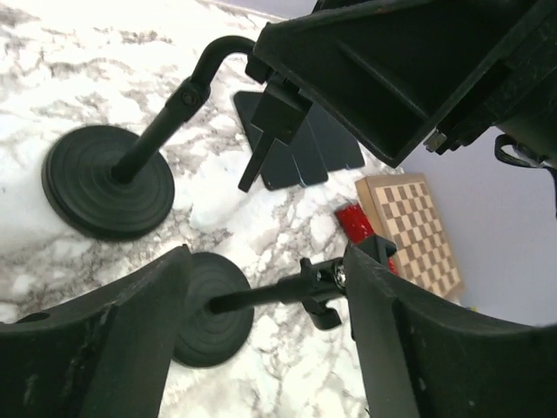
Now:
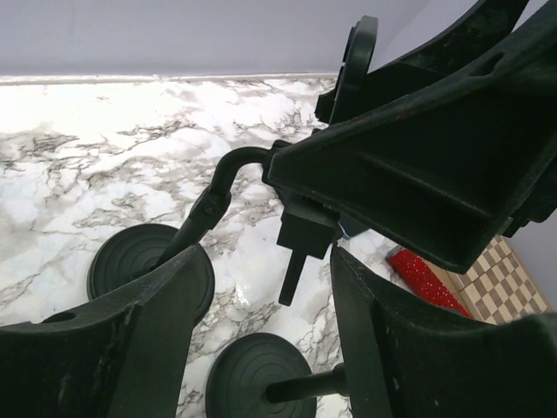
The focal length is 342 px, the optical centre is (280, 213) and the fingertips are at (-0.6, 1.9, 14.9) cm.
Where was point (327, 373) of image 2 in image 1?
[270, 286]
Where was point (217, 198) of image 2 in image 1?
[198, 87]
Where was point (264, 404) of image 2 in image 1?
[206, 313]
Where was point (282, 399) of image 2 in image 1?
[224, 309]
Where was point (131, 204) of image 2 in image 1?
[96, 105]
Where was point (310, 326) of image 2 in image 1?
[256, 257]
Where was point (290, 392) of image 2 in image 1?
[231, 304]
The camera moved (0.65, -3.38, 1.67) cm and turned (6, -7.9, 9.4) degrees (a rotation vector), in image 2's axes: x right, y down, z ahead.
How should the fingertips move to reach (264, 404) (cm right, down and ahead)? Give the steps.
Same point in image 1: (206, 313)
Lens distortion: small
With the camera's turn undone = (206, 313) rotated by (-6, 7.9, -9.4) degrees = (273, 358)
Disparity in y = 358 − 404 = -46 px
Pixels from centre = 358 − 213 = 145 px
Depth = (focal length × move down − pixels from centre × move ahead) ÷ disparity = (342 × (-3.38) − 145 × 1.67) ÷ (-46) = (-1155.96 − 242.15) ÷ (-46) = -1398.11 ÷ (-46) = 30.4 cm
Right of the camera ≈ -1.5 cm
Down from the camera ≈ 17.2 cm
Offset = (right, down, depth) − fingertips = (-1.5, 17.2, 30.4) − (-0.6, 1.9, 14.9) = (-0.9, 15.3, 15.5) cm
Between the fingers? no
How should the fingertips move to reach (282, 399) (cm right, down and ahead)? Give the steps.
Same point in image 1: (224, 309)
Lens distortion: small
With the camera's turn undone = (224, 309) rotated by (-6, 7.9, -9.4) degrees = (290, 352)
Disparity in y = 352 − 399 = -47 px
Pixels from centre = 352 − 213 = 139 px
Depth = (focal length × move down − pixels from centre × move ahead) ÷ disparity = (342 × (-3.38) − 139 × 1.67) ÷ (-47) = (-1155.96 − 232.13) ÷ (-47) = -1388.09 ÷ (-47) = 29.5 cm
Right of the camera ≈ 0.1 cm
Down from the camera ≈ 16.2 cm
Offset = (right, down, depth) − fingertips = (0.1, 16.2, 29.5) − (-0.6, 1.9, 14.9) = (0.7, 14.3, 14.6) cm
Between the fingers? no
